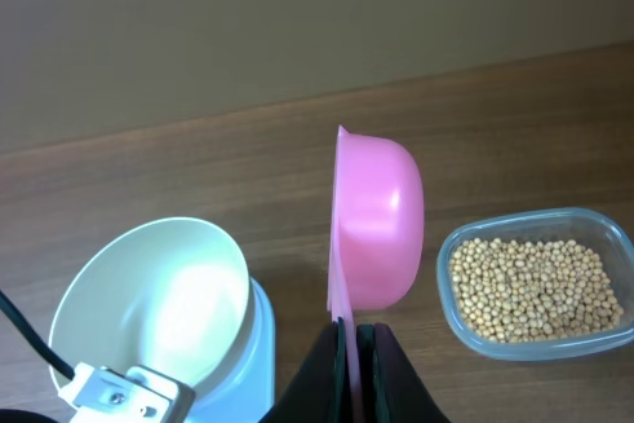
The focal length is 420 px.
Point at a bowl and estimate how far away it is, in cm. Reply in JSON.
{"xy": [581, 224], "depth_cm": 37.0}
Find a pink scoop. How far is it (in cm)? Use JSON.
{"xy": [377, 230], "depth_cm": 10.4}
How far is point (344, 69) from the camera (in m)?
0.58
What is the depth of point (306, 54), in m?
0.56
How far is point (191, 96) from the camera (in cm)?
59.2
